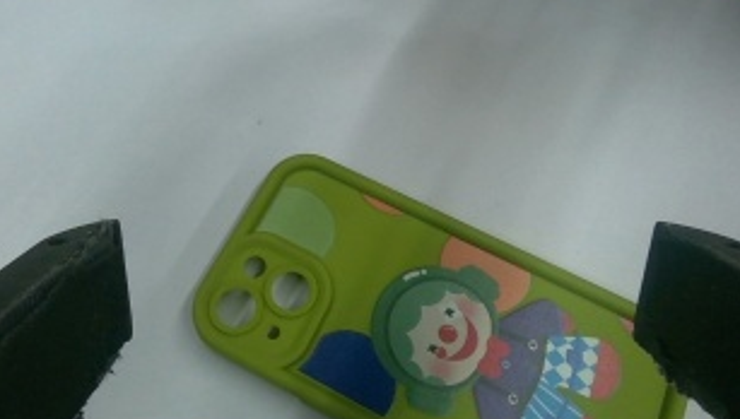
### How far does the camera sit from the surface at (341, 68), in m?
0.216

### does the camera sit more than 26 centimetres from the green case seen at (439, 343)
nope

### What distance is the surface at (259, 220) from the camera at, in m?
0.178

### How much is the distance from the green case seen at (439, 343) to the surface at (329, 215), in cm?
5.6

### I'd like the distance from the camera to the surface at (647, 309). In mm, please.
94

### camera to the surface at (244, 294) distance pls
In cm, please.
17.0

